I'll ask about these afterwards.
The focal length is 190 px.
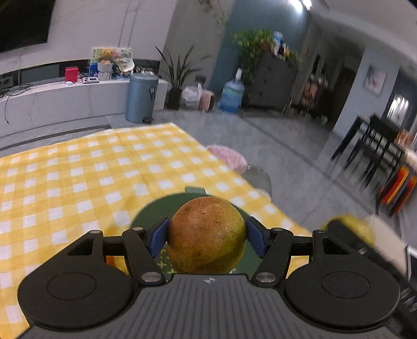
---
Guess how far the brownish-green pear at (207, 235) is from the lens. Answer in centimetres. 11.5 cm
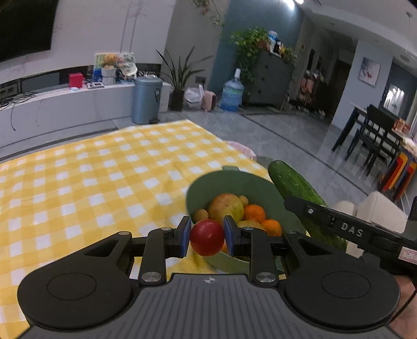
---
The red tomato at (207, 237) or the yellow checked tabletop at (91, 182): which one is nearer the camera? the red tomato
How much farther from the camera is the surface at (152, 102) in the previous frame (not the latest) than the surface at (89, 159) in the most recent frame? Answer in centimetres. 110.6 cm
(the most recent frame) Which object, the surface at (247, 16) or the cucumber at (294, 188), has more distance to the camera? the surface at (247, 16)
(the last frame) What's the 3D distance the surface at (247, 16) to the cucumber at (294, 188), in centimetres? 293.4 cm
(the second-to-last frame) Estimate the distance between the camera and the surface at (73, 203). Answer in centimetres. 30.0 cm
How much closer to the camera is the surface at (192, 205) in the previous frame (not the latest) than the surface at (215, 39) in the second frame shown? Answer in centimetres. 190.5 cm
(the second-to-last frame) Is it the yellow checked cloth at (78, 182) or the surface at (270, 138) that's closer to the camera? the yellow checked cloth at (78, 182)
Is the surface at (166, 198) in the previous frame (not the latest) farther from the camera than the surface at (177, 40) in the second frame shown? no
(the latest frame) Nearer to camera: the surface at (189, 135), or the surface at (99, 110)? the surface at (189, 135)
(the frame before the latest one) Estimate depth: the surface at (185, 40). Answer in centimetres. 178.0 cm
